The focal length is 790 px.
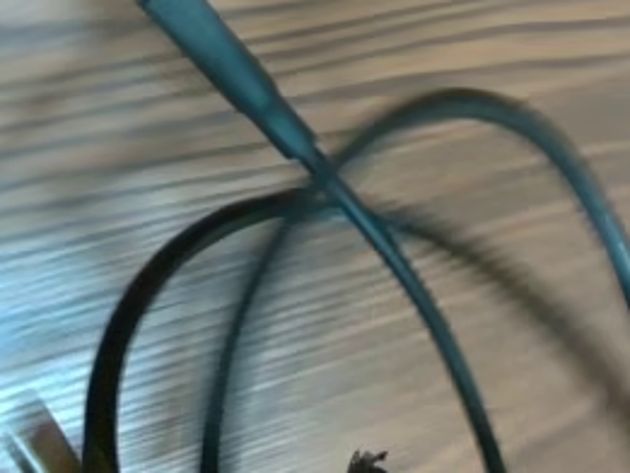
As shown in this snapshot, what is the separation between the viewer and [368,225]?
201mm

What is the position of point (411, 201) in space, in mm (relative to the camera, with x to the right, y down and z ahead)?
(24, -9, 205)

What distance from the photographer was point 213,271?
0.18 m

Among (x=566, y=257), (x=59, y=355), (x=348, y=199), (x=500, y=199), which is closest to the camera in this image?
(x=59, y=355)

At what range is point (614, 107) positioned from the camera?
227mm

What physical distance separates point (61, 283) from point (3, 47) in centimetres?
5.3

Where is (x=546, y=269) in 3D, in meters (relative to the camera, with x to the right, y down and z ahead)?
(0.068, 0.010, 0.244)

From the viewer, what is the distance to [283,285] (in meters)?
0.20

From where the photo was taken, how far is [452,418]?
254mm

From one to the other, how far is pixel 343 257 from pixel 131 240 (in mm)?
58

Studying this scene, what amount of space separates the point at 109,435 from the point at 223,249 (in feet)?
0.18

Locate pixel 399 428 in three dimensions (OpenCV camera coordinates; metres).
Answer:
(0.025, 0.058, 0.243)

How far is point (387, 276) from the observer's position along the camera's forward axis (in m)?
0.21

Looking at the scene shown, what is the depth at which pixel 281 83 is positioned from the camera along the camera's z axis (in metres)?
0.17

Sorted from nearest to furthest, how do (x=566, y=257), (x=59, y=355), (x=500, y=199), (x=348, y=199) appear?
(x=59, y=355) < (x=348, y=199) < (x=500, y=199) < (x=566, y=257)

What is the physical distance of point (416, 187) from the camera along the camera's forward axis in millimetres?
204

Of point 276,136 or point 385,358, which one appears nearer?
point 276,136

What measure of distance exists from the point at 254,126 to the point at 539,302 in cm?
12.0

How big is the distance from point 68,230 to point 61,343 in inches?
1.12

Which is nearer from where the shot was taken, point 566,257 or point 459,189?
point 459,189

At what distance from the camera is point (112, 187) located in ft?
0.53

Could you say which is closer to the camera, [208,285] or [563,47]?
[208,285]

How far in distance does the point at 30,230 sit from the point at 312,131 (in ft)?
0.22
